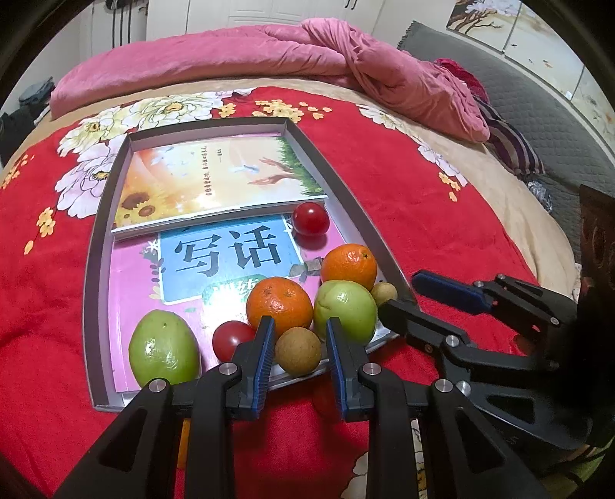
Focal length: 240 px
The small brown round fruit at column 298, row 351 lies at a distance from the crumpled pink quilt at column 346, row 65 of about 80.9 centimeters.
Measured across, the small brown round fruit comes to 2.5 centimeters.
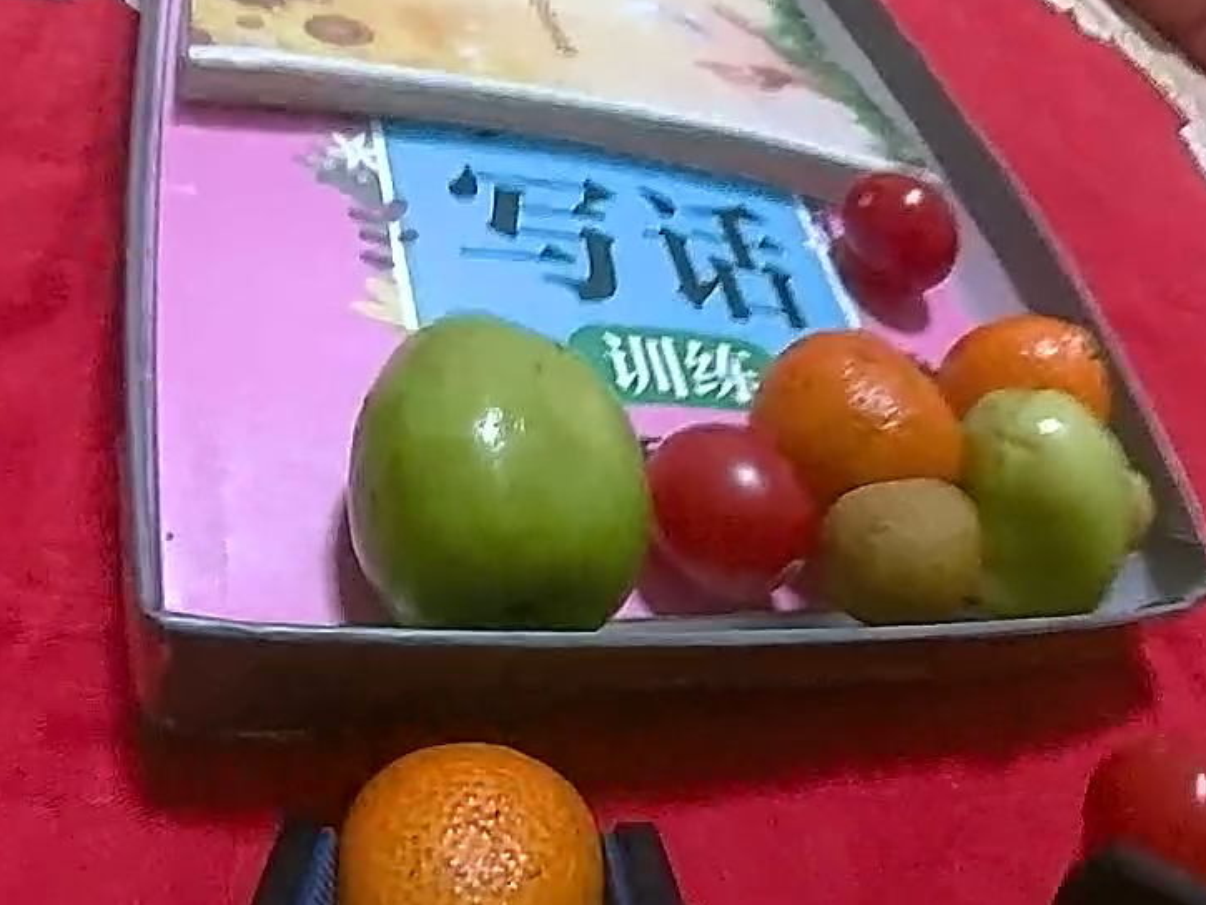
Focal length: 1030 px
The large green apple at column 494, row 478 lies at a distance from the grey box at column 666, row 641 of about 3.1 centimeters.
